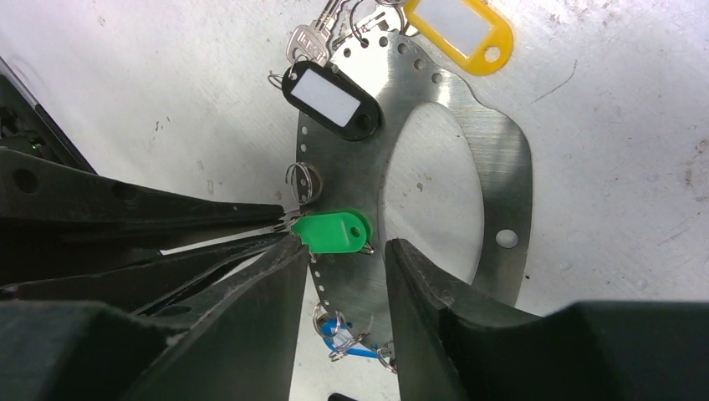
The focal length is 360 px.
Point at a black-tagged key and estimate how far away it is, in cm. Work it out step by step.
Location: (321, 91)
Endpoints: (288, 70), (375, 128)
Size in pixels = √((375 − 288)² + (128 − 70)²) = 105 px
True size ≈ 4.8 cm
Distance = focal length × true size / size in pixels = 360 × 4.8 / 105 = 16.5 cm
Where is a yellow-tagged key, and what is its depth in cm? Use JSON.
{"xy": [459, 24], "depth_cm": 14.2}
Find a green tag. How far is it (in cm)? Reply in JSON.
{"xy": [333, 233], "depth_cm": 19.4}
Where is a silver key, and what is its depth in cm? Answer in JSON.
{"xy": [308, 43], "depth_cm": 17.8}
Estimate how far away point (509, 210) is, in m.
0.15
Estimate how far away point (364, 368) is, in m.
0.23
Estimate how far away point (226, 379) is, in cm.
6.4
